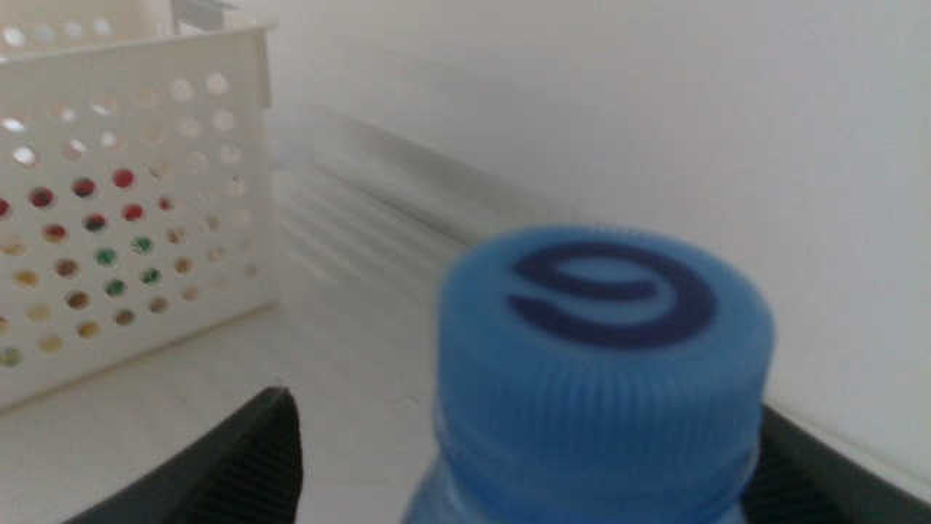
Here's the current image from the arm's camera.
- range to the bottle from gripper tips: 7.6 inches
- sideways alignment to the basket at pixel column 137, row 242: left: 6.2 inches
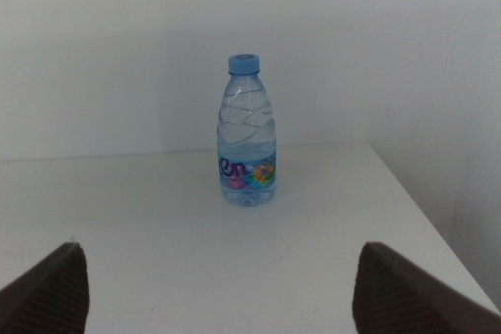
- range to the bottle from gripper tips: 14.0 inches
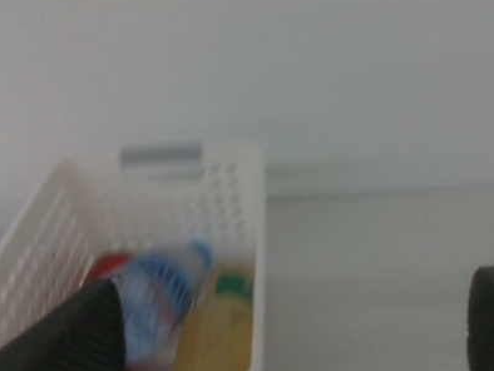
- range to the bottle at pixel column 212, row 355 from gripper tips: 11.5 inches
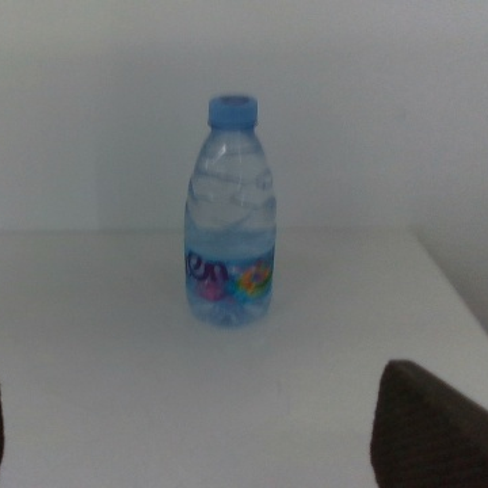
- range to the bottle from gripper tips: 12.1 inches
